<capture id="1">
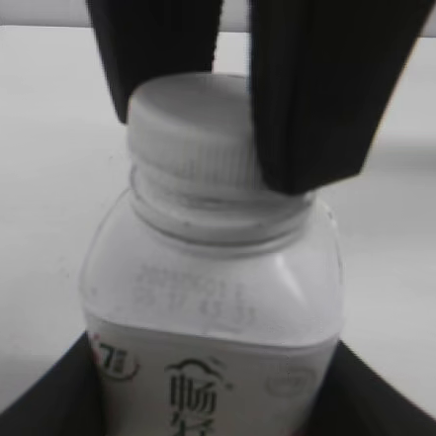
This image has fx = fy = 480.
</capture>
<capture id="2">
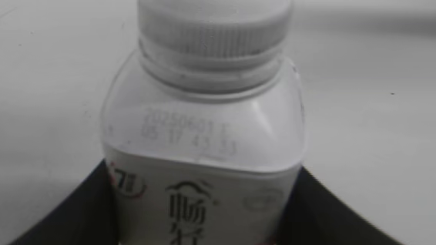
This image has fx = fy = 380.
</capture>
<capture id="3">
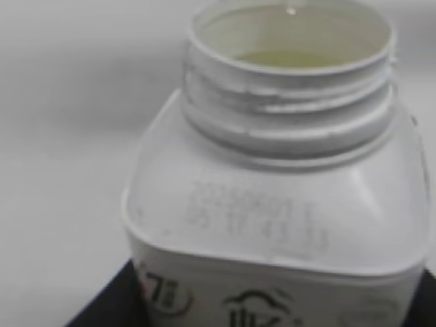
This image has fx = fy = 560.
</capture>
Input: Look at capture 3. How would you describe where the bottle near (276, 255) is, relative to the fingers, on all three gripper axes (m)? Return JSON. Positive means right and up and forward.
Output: {"right_m": 0.000, "up_m": 0.027, "forward_m": -0.025}
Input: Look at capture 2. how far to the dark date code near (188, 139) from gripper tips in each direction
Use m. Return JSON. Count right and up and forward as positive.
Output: {"right_m": -0.003, "up_m": 0.030, "forward_m": -0.022}
